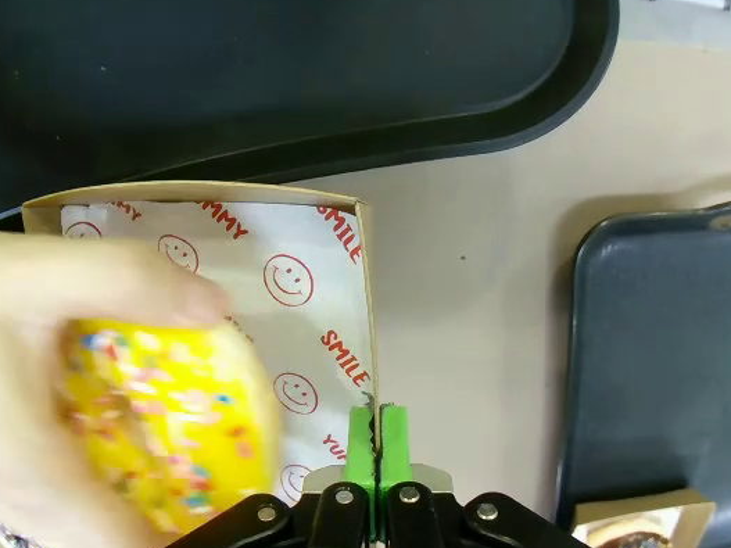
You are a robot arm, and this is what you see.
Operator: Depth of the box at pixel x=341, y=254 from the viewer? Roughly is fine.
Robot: ~140 mm
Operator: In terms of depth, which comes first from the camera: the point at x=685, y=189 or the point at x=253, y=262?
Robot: The point at x=253, y=262
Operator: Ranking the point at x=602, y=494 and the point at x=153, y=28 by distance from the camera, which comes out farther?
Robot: The point at x=602, y=494
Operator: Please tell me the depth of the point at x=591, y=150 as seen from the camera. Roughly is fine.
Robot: ~277 mm
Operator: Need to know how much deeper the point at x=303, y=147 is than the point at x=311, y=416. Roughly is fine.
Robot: ~121 mm
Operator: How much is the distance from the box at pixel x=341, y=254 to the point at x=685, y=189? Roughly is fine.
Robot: ~259 mm
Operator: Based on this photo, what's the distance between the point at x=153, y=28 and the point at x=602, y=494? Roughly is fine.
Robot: ~474 mm
